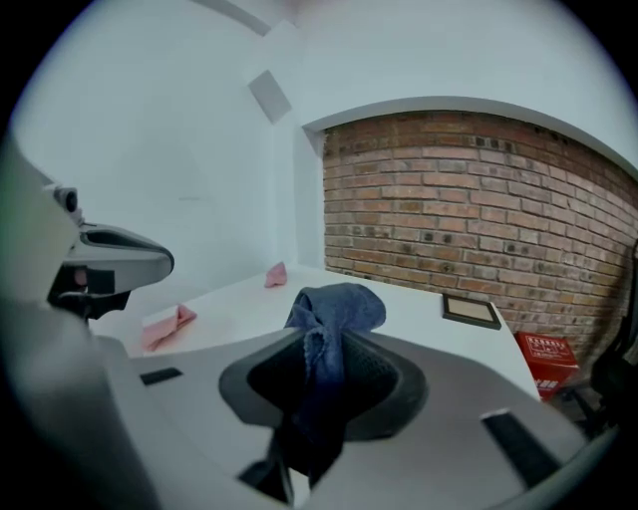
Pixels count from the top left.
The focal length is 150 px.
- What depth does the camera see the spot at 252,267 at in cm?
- Approx. 63.8 cm.
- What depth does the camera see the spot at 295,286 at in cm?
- Approx. 47.3 cm.
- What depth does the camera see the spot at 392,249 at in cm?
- Approx. 63.4 cm.
